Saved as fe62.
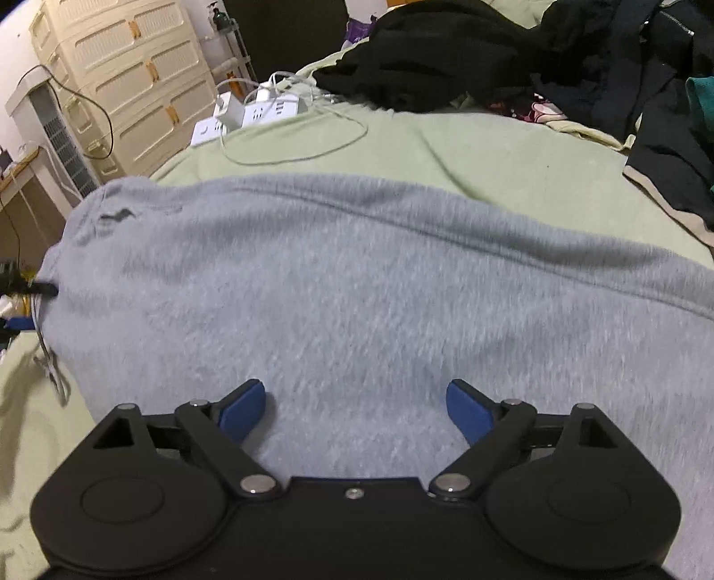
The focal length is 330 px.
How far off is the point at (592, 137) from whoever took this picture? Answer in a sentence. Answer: The camera depth at the point at (592, 137) is 325 millimetres.
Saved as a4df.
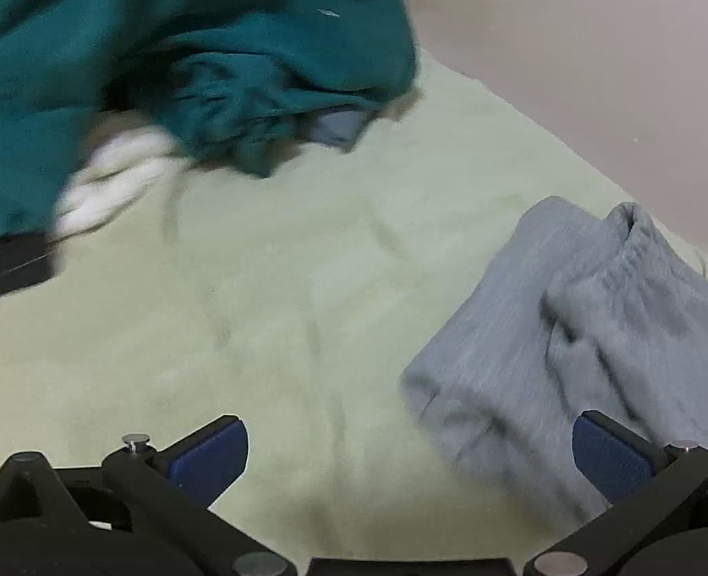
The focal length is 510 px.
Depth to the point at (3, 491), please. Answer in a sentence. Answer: In camera coordinates, the point at (3, 491) has a depth of 76 millimetres.
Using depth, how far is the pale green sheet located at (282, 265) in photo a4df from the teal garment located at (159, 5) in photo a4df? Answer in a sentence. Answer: Taking depth into account, the pale green sheet located at (282, 265) in photo a4df and the teal garment located at (159, 5) in photo a4df are 238 millimetres apart.
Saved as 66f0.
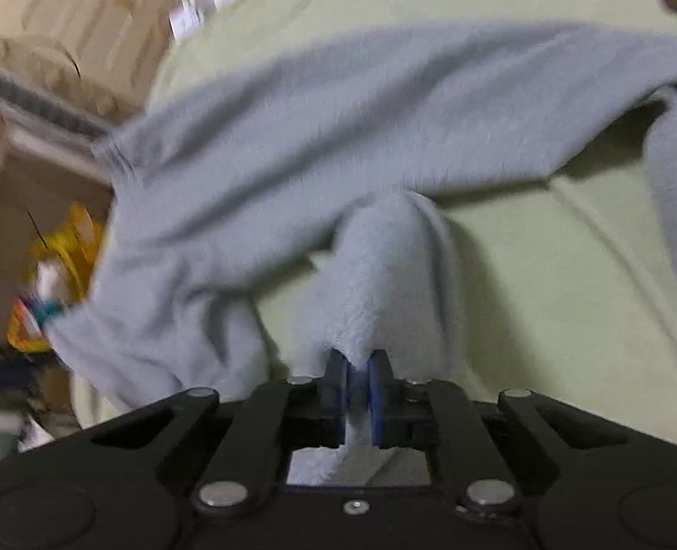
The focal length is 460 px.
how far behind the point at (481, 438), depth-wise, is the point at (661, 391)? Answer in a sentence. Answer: The range offset of the point at (661, 391) beyond the point at (481, 438) is 153 millimetres.
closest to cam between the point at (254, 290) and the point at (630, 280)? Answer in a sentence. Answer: When the point at (254, 290) and the point at (630, 280) are compared by distance to the camera, the closer is the point at (630, 280).
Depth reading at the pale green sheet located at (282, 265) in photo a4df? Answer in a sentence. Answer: In camera coordinates, the pale green sheet located at (282, 265) in photo a4df has a depth of 390 millimetres.
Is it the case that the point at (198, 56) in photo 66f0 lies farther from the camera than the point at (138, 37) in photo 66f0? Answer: No
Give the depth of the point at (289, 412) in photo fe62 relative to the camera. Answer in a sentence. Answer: Looking through the camera, the point at (289, 412) in photo fe62 is about 156 millimetres away.
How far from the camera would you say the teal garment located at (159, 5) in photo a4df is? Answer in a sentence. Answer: The distance from the camera to the teal garment located at (159, 5) in photo a4df is 344 millimetres.
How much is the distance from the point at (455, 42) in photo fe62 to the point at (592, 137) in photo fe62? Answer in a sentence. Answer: The direct distance between the point at (455, 42) in photo fe62 and the point at (592, 137) in photo fe62 works out to 231 millimetres.
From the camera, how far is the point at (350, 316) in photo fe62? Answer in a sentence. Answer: The point at (350, 316) in photo fe62 is at a depth of 181 millimetres.
